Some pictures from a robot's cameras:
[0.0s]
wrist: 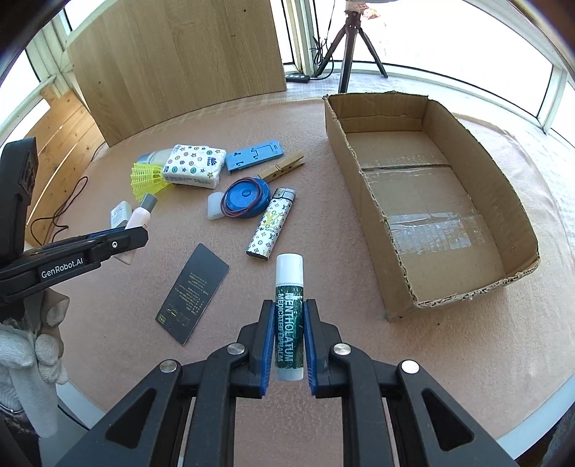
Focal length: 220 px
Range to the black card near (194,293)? 203 millimeters from the camera.
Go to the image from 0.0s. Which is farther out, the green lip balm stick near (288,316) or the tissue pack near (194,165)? The tissue pack lies farther out.
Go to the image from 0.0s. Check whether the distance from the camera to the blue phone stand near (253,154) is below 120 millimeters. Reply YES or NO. NO
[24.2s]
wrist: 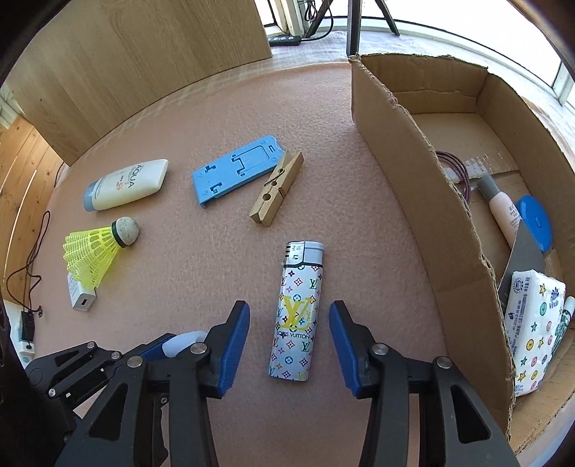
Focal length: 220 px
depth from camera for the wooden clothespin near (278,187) It's roughly 141 millimeters from the lens.
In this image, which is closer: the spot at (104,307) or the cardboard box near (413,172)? Going with the cardboard box near (413,172).
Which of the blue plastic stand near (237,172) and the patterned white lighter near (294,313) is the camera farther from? Looks like the blue plastic stand.
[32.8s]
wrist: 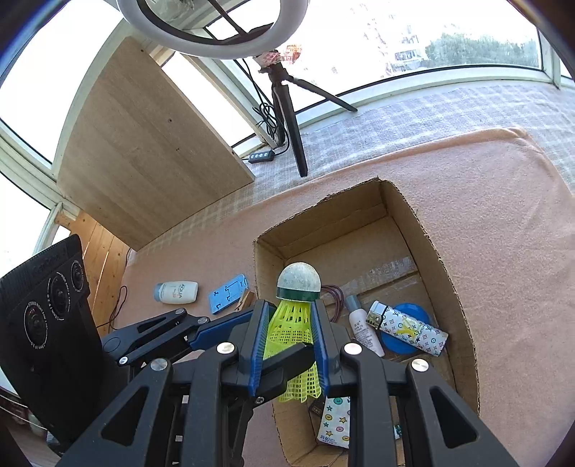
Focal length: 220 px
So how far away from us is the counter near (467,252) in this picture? 183 millimeters from the camera.
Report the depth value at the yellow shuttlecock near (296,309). That's 122 millimeters.
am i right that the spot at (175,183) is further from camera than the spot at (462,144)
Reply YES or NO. YES
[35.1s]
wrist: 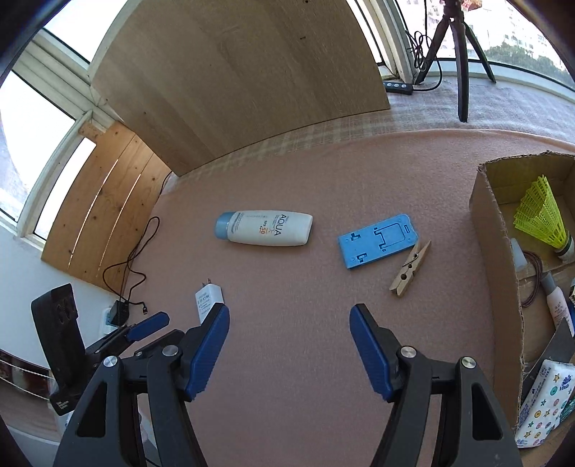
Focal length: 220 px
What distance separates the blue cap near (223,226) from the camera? 294 millimeters from the camera.
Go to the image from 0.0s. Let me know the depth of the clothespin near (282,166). Around 244 millimeters.
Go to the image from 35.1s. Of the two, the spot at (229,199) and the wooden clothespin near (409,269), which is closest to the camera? The wooden clothespin near (409,269), by the look of it.
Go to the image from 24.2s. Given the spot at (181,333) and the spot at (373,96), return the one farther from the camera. The spot at (181,333) is further away.
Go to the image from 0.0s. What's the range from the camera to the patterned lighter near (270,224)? 212 millimeters from the camera.
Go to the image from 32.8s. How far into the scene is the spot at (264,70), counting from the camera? Looks like 252 millimeters.
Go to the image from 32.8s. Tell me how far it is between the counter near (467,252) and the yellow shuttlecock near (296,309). Close to 201 millimeters.
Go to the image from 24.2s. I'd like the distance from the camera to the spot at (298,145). The spot at (298,145) sits about 164 millimeters away.
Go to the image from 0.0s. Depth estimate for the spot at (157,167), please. I'd say 259 millimeters.
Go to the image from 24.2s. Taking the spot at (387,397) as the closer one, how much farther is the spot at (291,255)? 76 millimeters behind.
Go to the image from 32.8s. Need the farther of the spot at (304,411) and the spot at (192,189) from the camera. The spot at (192,189), it's more distant.
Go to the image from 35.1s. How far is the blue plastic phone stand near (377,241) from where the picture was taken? The depth is 202 millimeters.
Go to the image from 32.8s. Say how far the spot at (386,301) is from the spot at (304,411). roughly 146 millimeters
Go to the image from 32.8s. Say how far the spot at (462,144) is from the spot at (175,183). Close to 548 millimeters.
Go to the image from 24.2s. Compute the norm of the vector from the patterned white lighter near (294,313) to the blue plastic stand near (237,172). It comes to 110 millimeters.
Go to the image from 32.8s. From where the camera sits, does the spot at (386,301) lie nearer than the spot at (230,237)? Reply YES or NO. YES
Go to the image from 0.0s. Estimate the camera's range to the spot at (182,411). It's roughly 54 millimeters from the lens.
